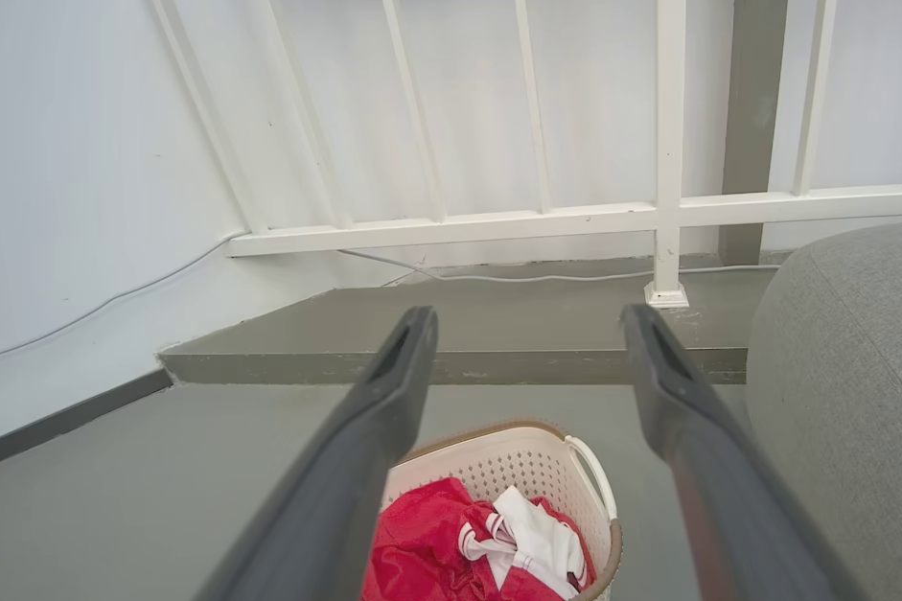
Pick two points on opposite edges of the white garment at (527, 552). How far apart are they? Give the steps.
Real size: about 9.2 cm
Endpoints: (497, 584), (558, 521)
Size in the image = sqrt((558 - 497)^2 + (584 - 521)^2) = 88 px
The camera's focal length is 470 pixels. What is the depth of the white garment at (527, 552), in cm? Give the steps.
Depth = focal length * real size / size in the image = 470 * 9.2 / 88 = 49.1 cm
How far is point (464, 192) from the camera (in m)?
1.10
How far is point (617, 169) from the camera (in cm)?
101.9
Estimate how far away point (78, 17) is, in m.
0.72
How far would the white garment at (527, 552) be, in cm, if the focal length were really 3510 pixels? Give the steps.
Depth = focal length * real size / size in the image = 3510 * 9.2 / 88 = 367.0 cm
